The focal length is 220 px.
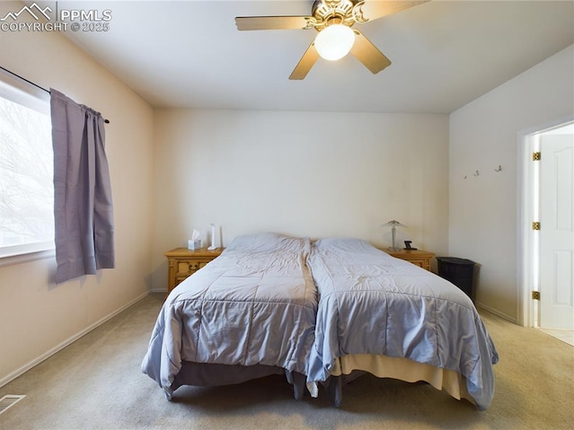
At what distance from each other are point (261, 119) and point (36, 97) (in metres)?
2.20

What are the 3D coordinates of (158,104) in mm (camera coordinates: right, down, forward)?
(-1766, -1520, 3028)

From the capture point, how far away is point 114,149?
243 cm

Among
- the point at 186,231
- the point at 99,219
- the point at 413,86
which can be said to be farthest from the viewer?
the point at 186,231

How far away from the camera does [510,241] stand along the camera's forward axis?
2.40 metres

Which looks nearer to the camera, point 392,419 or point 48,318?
point 392,419

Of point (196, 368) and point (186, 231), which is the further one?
point (186, 231)

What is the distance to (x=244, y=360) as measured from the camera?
125 cm

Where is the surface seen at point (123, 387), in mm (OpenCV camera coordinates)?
(-1065, 1122, 1436)

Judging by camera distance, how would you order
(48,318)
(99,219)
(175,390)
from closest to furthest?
(175,390), (48,318), (99,219)

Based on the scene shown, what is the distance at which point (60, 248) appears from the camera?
1732 mm

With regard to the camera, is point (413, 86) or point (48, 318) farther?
point (413, 86)

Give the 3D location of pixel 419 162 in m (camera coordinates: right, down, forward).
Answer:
(1.94, -0.78, 3.24)

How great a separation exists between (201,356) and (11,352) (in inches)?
54.8

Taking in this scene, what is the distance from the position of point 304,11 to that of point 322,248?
7.38 feet

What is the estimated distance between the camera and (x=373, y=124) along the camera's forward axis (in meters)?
3.22

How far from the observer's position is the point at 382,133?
3227 mm

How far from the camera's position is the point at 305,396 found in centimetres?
137

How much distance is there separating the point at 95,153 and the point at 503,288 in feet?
14.5

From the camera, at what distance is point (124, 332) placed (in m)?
2.08

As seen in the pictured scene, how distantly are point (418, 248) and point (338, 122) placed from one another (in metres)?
2.18

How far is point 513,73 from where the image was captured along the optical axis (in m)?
2.28

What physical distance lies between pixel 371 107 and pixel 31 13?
11.0ft
